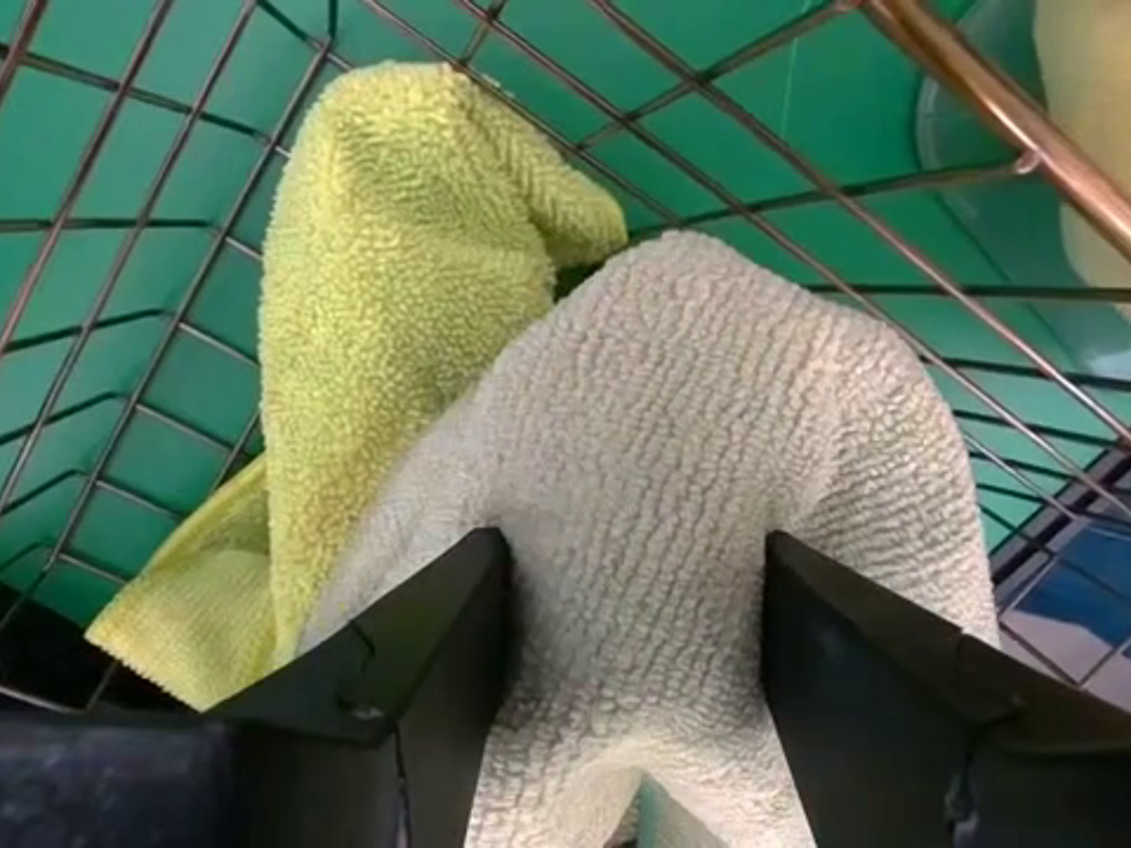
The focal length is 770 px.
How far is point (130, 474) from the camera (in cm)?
21.2
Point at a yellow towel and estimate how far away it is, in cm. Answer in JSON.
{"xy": [437, 213], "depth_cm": 16.6}
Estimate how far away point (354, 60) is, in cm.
18.5
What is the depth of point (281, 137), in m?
0.188
